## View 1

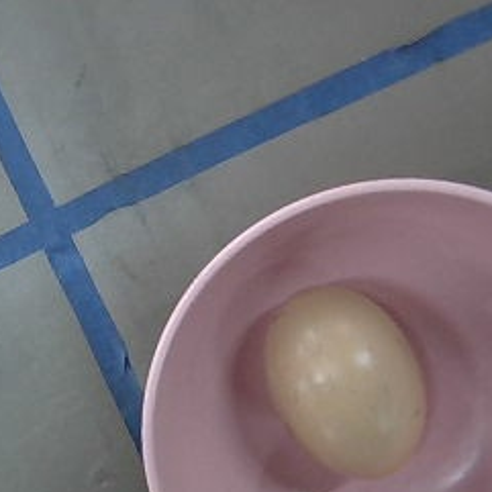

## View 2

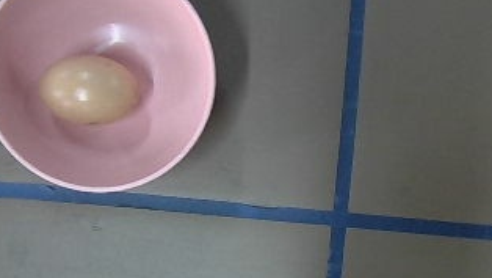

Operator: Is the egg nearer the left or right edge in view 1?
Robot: Right
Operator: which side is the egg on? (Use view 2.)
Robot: Left
